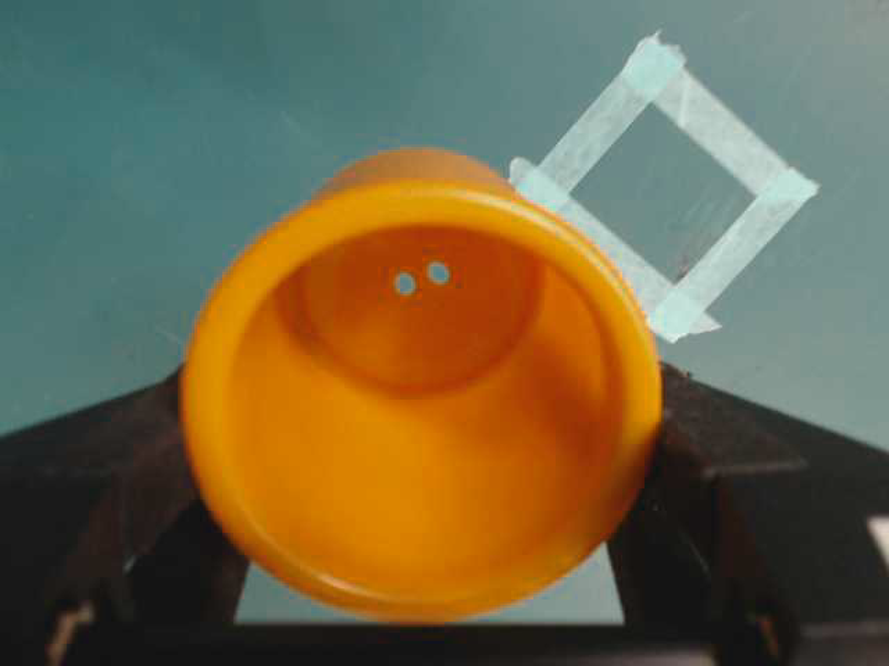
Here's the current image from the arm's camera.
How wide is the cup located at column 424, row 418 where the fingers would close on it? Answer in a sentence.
Measured across, the cup located at column 424, row 418 comes to 0.059 m.
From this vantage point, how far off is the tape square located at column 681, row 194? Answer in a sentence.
The camera sees the tape square located at column 681, row 194 at a depth of 0.249 m.
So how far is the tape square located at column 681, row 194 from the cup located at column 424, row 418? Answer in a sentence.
The vector from the tape square located at column 681, row 194 to the cup located at column 424, row 418 has a length of 0.129 m.
